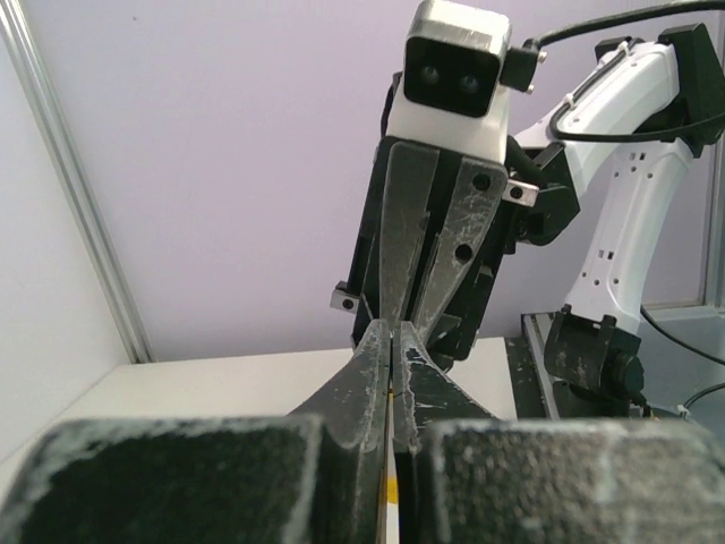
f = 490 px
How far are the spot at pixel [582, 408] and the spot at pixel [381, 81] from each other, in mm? 537mm
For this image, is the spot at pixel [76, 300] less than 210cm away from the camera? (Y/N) Y
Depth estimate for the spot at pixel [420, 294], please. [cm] 20.5cm
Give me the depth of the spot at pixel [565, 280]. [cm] 79.3cm
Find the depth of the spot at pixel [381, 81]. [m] 0.739m
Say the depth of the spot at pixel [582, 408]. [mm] 484mm
